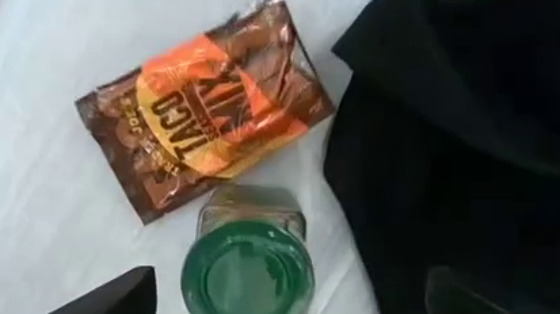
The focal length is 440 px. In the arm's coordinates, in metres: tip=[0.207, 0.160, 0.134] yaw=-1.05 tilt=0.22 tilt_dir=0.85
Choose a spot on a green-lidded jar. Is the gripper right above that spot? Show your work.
Green-lidded jar: at (248, 268)
Spot straight below the gripper: (295, 254)
Offset right in the image ~ -0.016 m
Offset up in the image ~ -0.005 m
Image right, in the arm's axes = (cos(yaw), sin(yaw)) = (cos(-1.05), sin(-1.05)) = (0.498, -0.867)
Image up, in the arm's axes = (-sin(yaw), cos(yaw)) = (0.867, 0.498)
Move = offset right * image right + offset up * image up = -0.016 * (0.498, -0.867) + (-0.005) * (0.867, 0.498) = (-0.012, 0.011) m
Goal = tip + move = (0.207, 0.160) + (-0.012, 0.011) = (0.195, 0.171) m
Length of the move = sqrt((-0.012)**2 + 0.011**2) = 0.016 m
Lined up (within 0.02 m)? 0.016 < 0.02, so yes
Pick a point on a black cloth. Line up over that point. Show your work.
Black cloth: at (507, 154)
Spot straight below the gripper: (295, 254)
Offset right in the image ~ 0.080 m
Offset up in the image ~ 0.033 m
Image right, in the arm's axes = (cos(yaw), sin(yaw)) = (cos(-1.05), sin(-1.05)) = (0.498, -0.867)
Image up, in the arm's axes = (-sin(yaw), cos(yaw)) = (0.867, 0.498)
Move = offset right * image right + offset up * image up = 0.080 * (0.498, -0.867) + 0.033 * (0.867, 0.498) = (0.068, -0.053) m
Goal = tip + move = (0.207, 0.160) + (0.068, -0.053) = (0.275, 0.107) m
Length of the move = sqrt(0.068**2 + (-0.053)**2) = 0.086 m
Already lined up (within 0.02 m)? 0.086 >= 0.02, so no
